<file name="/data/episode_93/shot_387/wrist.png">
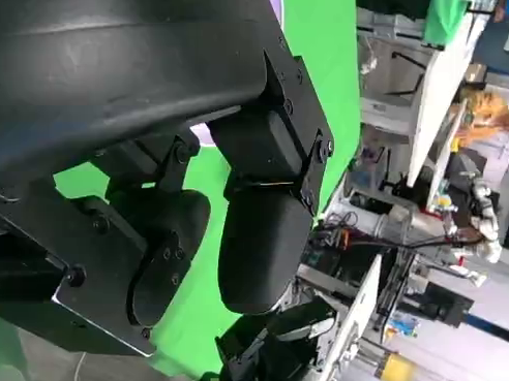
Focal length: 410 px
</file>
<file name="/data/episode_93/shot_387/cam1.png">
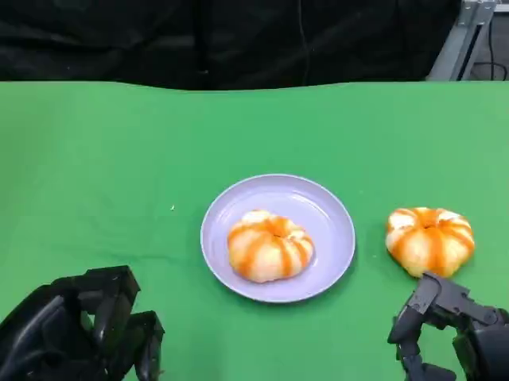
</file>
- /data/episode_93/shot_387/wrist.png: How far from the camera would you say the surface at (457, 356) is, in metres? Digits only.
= 2.8
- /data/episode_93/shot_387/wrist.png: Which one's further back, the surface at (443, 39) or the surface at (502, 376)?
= surface at (502, 376)
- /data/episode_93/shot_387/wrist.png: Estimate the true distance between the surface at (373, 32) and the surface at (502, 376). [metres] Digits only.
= 2.7
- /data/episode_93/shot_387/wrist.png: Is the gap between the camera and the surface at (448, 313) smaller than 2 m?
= no
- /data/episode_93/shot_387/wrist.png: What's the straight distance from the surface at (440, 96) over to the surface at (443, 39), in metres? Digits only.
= 0.4
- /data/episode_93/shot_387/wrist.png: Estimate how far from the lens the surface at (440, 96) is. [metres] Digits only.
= 1.4
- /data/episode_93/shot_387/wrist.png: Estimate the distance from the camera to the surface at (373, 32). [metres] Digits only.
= 1.1
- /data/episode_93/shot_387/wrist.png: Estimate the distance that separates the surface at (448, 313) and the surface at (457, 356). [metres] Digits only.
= 0.3
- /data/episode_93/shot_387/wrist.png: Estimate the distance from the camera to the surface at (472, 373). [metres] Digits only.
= 2.7
